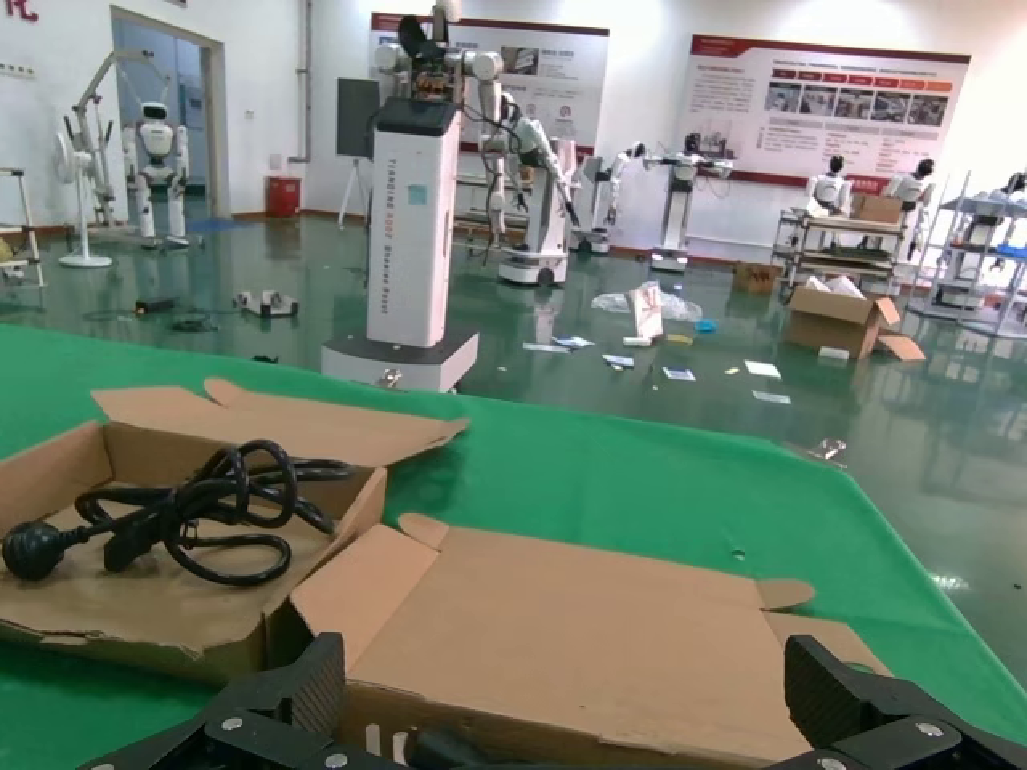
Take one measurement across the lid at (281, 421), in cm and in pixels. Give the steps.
True span ≈ 30.8 cm
Edges: (105, 391), (434, 447)
Span in pixels = √((434 - 105)² + (447 - 391)²) = 334 px
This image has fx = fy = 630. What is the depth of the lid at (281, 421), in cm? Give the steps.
Depth = focal length · true span / span in pixels = 630 · 30.8 / 334 = 58.1 cm
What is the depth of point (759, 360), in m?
4.067
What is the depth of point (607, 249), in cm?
676.9
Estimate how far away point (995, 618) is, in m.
1.765
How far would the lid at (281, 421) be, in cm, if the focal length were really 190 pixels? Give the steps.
Depth = focal length · true span / span in pixels = 190 · 30.8 / 334 = 17.5 cm
